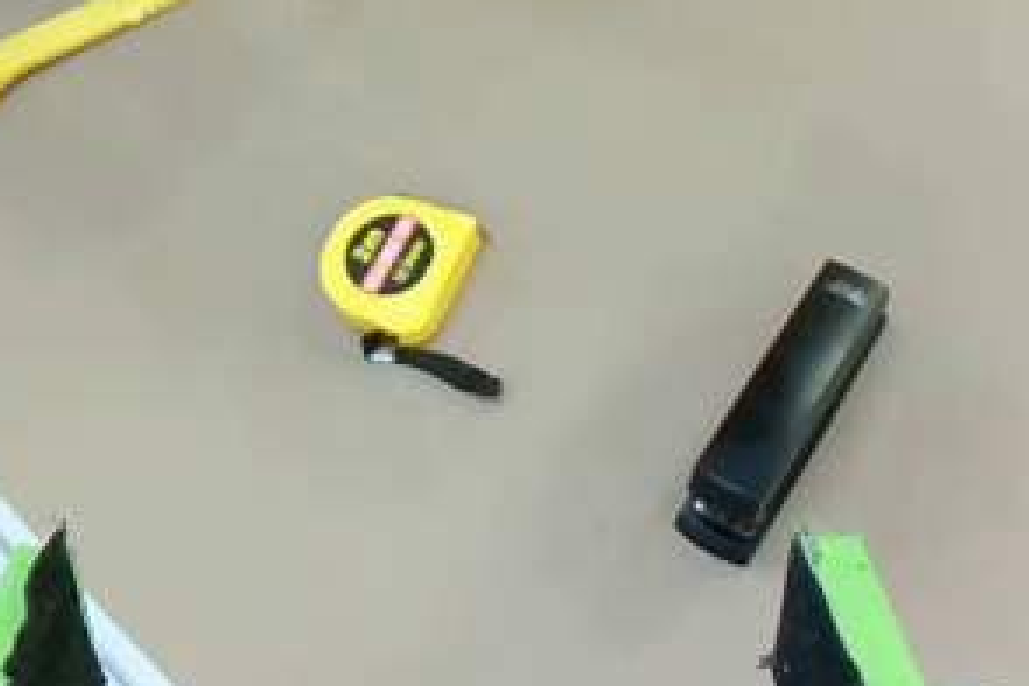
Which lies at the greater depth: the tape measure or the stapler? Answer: the tape measure
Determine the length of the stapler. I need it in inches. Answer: 4.7 inches
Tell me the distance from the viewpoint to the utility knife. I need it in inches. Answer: 25.5 inches
